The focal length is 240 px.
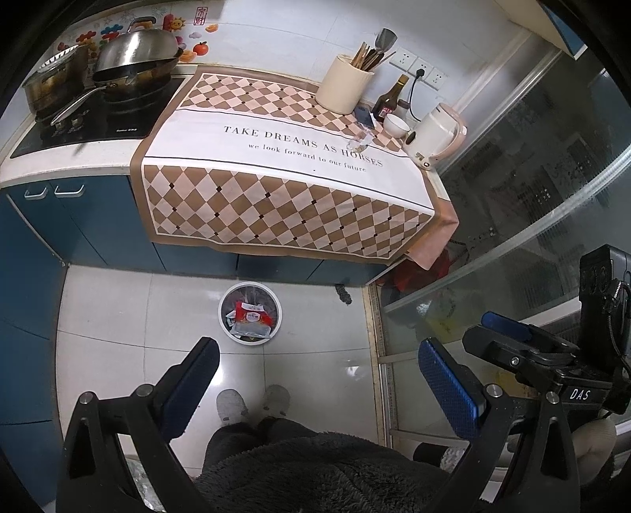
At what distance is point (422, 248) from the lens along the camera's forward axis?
84.1 centimetres

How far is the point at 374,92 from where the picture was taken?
78.6 cm

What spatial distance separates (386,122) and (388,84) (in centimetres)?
18.4

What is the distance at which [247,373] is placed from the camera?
1.008 meters

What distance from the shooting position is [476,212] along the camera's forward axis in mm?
809

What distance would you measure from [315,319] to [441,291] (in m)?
0.639

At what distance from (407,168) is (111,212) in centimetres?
97.3

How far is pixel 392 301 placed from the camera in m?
1.303

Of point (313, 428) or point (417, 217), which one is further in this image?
point (313, 428)

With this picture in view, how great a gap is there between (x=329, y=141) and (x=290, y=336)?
2.928ft

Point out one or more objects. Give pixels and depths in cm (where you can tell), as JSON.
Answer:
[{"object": "pale kettle", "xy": [435, 136], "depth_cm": 66.3}, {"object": "checked cloth", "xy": [275, 189], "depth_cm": 54.7}, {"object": "white bowl", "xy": [396, 124], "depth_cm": 77.9}, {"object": "crumpled clear plastic wrapper", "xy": [362, 141]}]

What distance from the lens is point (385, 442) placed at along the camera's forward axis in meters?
1.074

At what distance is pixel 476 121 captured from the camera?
2.287ft

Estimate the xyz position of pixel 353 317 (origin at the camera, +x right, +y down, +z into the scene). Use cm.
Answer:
(20.5, 28.5, 133.1)

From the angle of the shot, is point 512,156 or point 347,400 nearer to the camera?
point 512,156

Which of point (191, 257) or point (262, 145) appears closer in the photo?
point (262, 145)

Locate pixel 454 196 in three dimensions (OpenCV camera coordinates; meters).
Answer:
(0.589, -0.302, 0.893)

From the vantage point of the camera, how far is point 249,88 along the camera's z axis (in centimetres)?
64.4
